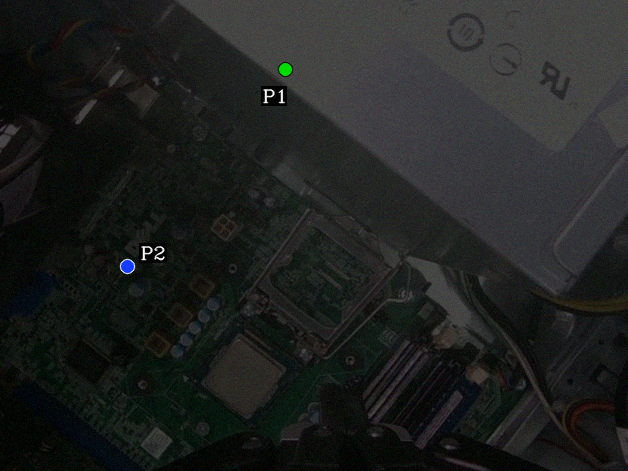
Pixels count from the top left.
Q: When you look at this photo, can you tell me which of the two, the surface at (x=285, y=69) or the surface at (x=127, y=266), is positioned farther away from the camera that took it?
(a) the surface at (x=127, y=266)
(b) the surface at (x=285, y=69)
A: a
